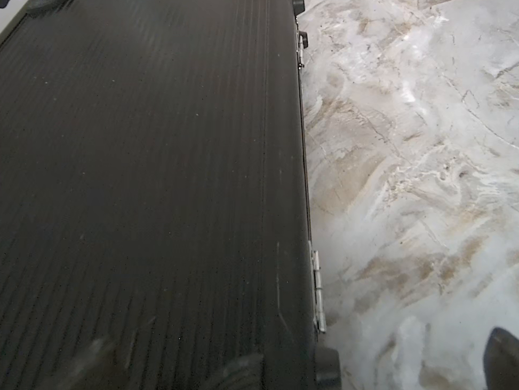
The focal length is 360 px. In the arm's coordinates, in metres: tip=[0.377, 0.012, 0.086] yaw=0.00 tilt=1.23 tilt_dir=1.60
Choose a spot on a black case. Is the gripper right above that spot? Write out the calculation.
Black case: at (86, 214)
Spot straight below the gripper: (306, 363)
Gap right in the image ≈ -0.088 m
Gap up in the image ≈ 0.052 m
Image right, in the arm's axes = (cos(yaw), sin(yaw)) = (cos(0.00), sin(0.00)) = (1.000, 0.000)
Image up, in the arm's axes = (-sin(yaw), cos(yaw)) = (0.000, 1.000)
Move = gap right × image right + gap up × image up = -0.088 × (1.000, 0.000) + 0.052 × (0.000, 1.000) = (-0.088, 0.052) m
Goal = tip + move = (0.377, 0.012) + (-0.088, 0.052) = (0.289, 0.064) m
Distance to move = √((-0.088)² + 0.052²) = 0.102 m
Lined up (within 0.02 m)? 0.102 ≥ 0.02, so no
